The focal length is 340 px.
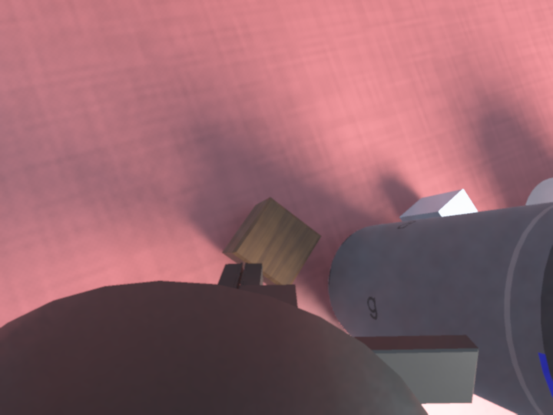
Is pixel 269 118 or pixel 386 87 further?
pixel 386 87

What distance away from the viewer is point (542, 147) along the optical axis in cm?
25.0

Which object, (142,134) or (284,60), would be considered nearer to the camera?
(142,134)

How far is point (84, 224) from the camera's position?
0.153 metres

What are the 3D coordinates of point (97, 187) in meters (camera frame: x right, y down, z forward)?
(-0.082, -0.009, 0.157)

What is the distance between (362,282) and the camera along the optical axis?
0.150 m

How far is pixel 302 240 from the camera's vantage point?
0.152m

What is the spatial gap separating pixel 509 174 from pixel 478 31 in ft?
0.343

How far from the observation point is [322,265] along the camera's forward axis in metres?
0.186

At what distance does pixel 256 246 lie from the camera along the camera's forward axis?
146 mm

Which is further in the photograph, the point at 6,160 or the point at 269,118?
the point at 269,118

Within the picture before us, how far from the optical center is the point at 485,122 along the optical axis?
0.236m

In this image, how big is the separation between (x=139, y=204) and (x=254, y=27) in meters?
0.116

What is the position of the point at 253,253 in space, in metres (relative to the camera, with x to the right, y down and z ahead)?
(-0.010, 0.020, 0.145)

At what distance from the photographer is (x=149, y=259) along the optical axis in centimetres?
16.0

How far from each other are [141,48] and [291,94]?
8.0 cm

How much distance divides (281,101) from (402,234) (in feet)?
0.323
